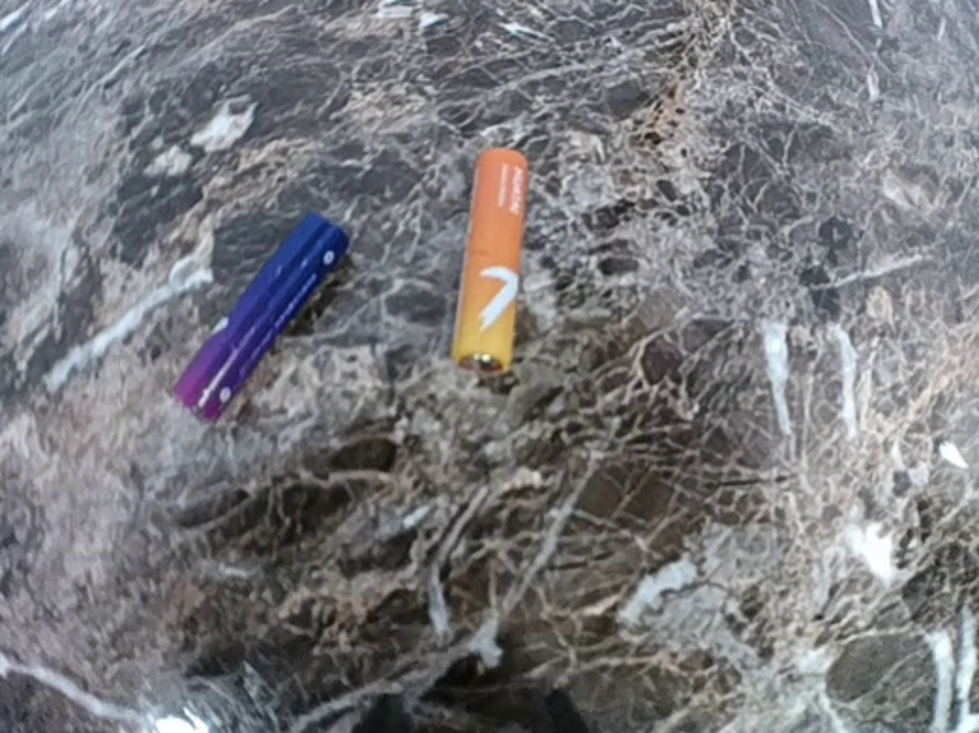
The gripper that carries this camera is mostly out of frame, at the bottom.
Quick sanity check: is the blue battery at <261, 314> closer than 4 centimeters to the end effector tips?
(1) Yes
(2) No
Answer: 2
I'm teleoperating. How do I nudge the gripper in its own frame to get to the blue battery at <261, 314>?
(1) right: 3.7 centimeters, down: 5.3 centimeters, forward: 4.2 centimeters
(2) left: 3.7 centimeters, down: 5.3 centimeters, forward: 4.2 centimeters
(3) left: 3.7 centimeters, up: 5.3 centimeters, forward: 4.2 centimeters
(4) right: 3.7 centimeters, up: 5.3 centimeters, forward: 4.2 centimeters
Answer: 3
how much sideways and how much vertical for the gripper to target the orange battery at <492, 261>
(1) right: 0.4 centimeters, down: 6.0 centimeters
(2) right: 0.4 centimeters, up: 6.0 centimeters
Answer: 2
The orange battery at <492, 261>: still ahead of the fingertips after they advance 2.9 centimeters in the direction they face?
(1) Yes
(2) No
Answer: 1
